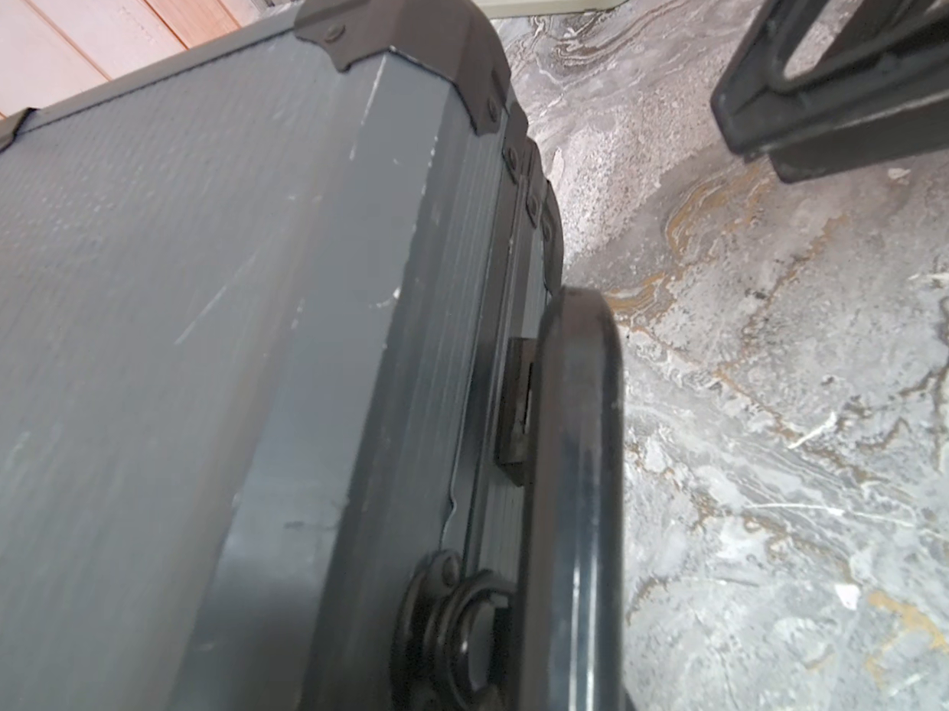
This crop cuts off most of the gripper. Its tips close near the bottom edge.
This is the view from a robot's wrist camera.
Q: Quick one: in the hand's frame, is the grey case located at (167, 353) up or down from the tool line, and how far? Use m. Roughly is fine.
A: up: 0.06 meters
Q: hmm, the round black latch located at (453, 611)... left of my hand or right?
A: left
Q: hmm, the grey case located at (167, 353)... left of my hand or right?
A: left
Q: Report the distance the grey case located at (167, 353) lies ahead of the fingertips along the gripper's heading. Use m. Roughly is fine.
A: about 0.03 meters
